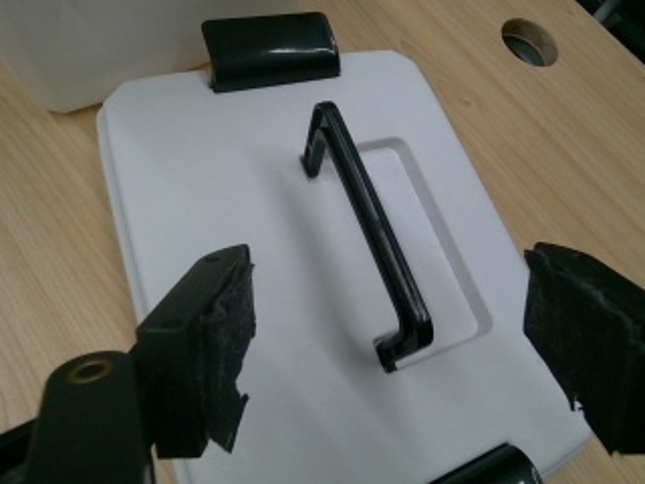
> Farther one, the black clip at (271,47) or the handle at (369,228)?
black clip
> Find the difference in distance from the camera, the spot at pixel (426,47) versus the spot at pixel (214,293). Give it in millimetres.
227
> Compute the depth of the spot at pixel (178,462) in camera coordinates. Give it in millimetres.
164
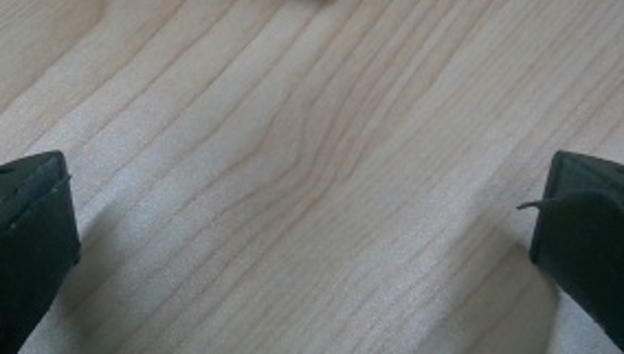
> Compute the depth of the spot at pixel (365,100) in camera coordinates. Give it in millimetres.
116
